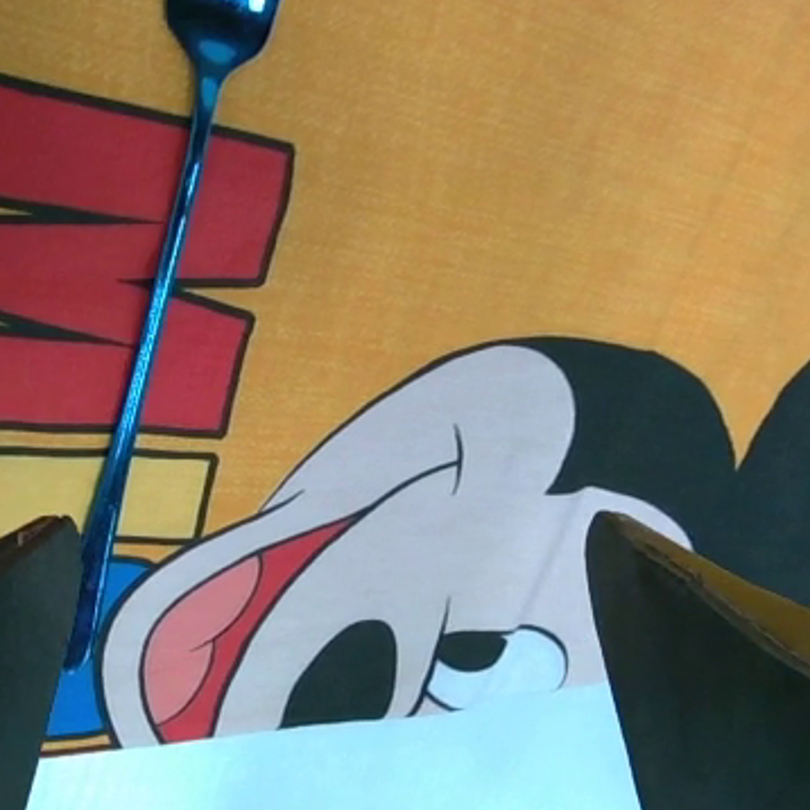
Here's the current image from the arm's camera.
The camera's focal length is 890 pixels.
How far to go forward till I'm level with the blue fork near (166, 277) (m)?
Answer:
0.073
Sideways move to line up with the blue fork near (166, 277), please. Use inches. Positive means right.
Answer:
-1.5
